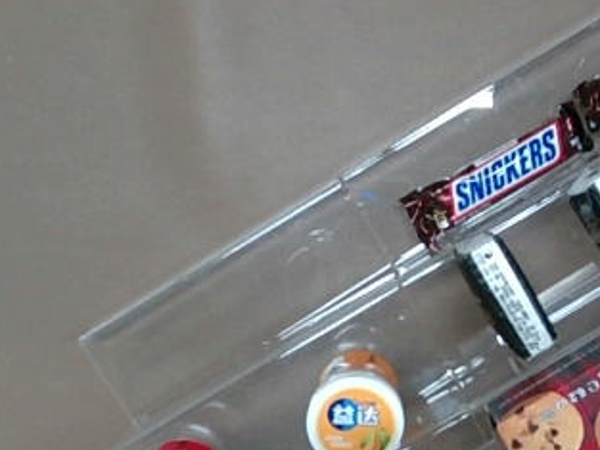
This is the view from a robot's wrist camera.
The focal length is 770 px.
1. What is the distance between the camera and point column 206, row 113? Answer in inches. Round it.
~23 inches
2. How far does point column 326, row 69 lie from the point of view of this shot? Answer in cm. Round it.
~58 centimeters
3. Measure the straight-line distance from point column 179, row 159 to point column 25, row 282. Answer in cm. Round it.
~15 centimeters
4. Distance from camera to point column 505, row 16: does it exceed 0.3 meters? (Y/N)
Y
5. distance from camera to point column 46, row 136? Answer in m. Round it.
~0.60 meters
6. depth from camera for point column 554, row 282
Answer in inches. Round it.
~22 inches
